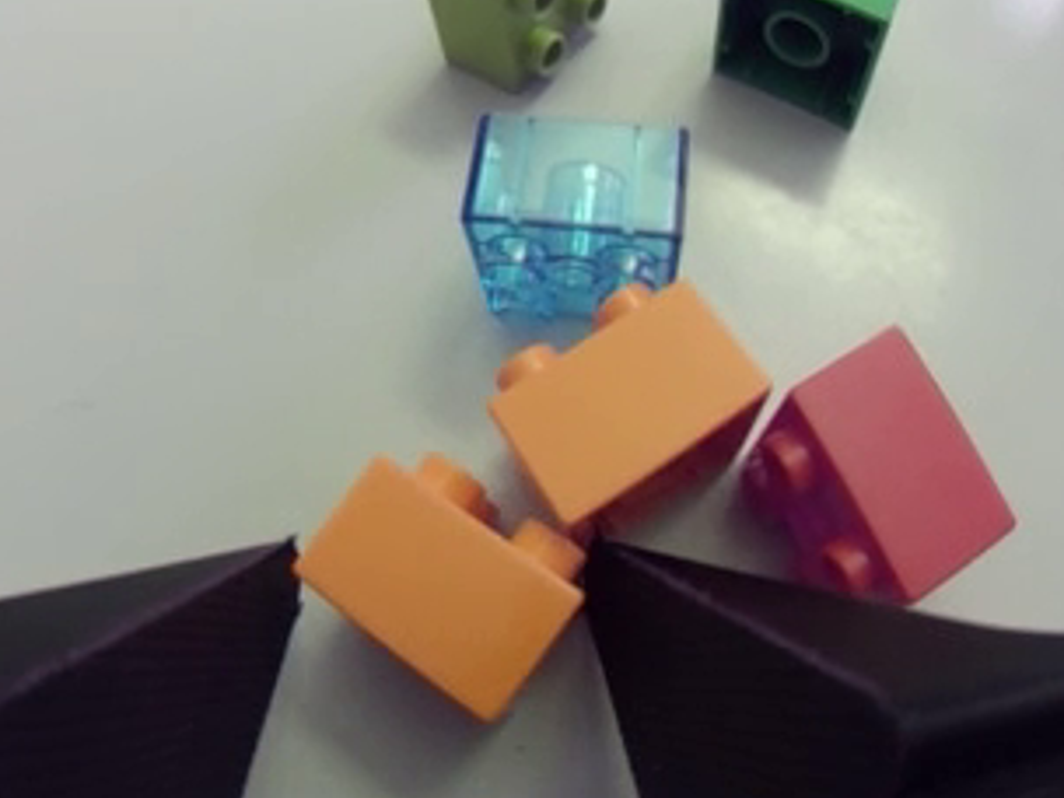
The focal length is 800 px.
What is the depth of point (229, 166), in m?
0.16
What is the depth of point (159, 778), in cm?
6.4
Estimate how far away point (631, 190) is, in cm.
10.7
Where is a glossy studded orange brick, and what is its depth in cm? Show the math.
Location: (460, 596)
Opposite edges: (347, 496), (549, 647)
Size in the image = √((549 - 347)² + (647 - 496)²) = 252 px
True size ≈ 3.1 cm
Distance = focal length · true size / size in the image = 800 · 3.1 / 252 = 9.8 cm
